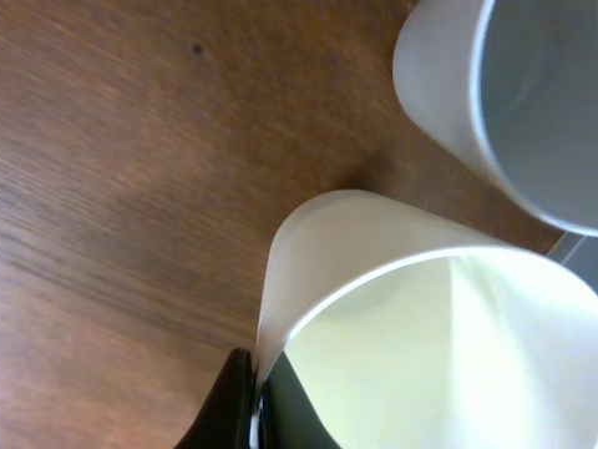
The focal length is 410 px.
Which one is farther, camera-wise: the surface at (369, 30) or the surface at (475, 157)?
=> the surface at (369, 30)
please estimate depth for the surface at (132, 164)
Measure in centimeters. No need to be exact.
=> approx. 16 cm
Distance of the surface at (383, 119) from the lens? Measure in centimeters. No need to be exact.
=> approx. 16 cm
